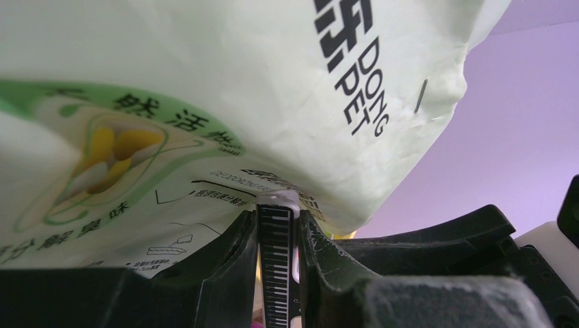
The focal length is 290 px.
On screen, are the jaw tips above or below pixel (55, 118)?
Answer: Below.
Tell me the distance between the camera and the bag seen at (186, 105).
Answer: 6.6 cm.
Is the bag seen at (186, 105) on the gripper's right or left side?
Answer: Left.
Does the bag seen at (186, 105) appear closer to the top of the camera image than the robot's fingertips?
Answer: Yes.
